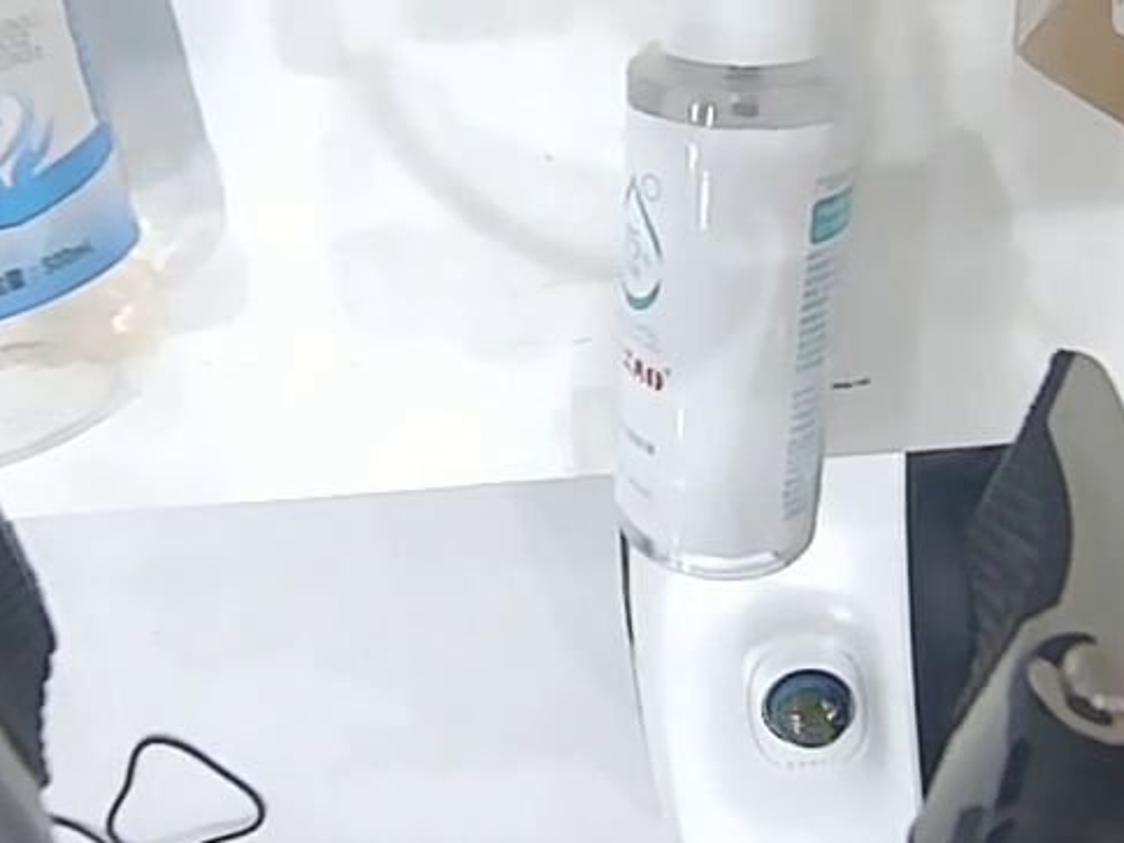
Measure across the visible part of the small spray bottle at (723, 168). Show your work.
Actual size ≈ 3.6 cm
Edges: (627, 166), (850, 172)
Size in pixels = √((850 − 627)² + (172 − 166)²) = 223 px
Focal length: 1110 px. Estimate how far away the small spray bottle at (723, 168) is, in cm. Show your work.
Distance = focal length × actual size ÷ size in pixels = 1110 × 3.6 ÷ 223 = 17.9 cm
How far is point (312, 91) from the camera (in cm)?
21.3
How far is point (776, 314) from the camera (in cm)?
18.5
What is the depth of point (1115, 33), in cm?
15.6
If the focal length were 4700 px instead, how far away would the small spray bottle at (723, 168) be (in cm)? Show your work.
Distance = focal length × actual size ÷ size in pixels = 4700 × 3.6 ÷ 223 = 75.9 cm
